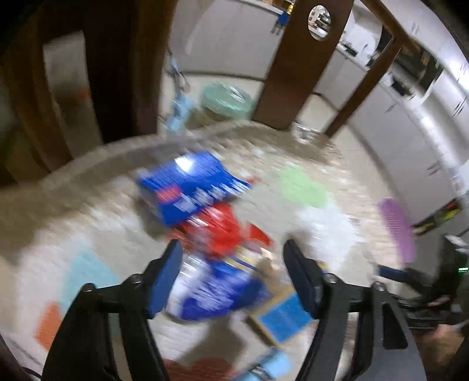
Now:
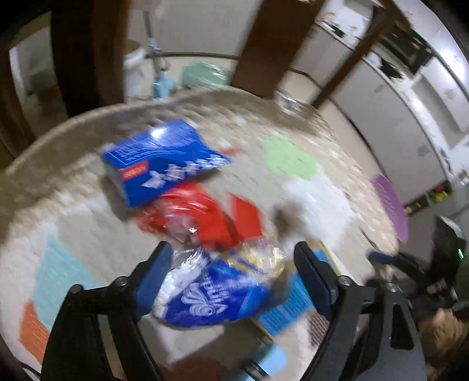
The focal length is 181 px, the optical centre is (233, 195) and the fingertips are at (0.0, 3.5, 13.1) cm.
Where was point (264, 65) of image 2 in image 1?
[283, 100]
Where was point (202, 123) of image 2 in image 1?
[226, 155]
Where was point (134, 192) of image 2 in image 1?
[167, 214]
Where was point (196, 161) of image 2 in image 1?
[219, 185]
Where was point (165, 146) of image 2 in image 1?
[194, 176]
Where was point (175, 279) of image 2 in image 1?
[187, 282]
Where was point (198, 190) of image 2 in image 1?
[221, 214]
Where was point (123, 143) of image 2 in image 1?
[157, 170]
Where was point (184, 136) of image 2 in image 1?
[211, 167]
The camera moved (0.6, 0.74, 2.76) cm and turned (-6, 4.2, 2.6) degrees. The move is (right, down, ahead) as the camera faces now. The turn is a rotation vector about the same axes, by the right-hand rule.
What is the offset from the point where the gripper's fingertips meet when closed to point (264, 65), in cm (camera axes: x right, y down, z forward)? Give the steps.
In image 1: (283, 100)
Lens distortion: too large to triangulate
Depth by eye ≈ 17.8 cm
Right of the camera ≈ 3.8 cm
Down from the camera ≈ -16.0 cm
From the fingertips = (right, down, depth) − fingertips = (3.8, -16.0, 17.8) − (0.0, 3.5, 13.1) = (3.8, -19.5, 4.7) cm
Between the fingers? no
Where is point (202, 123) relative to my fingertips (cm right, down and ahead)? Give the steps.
In image 1: (226, 155)
Lens distortion: too large to triangulate
Depth by eye ≈ 20.3 cm
Right of the camera ≈ -3.7 cm
Down from the camera ≈ -8.6 cm
From the fingertips = (right, down, depth) − fingertips = (-3.7, -8.6, 20.3) − (0.0, 3.5, 13.1) = (-3.7, -12.1, 7.2) cm
Between the fingers? no
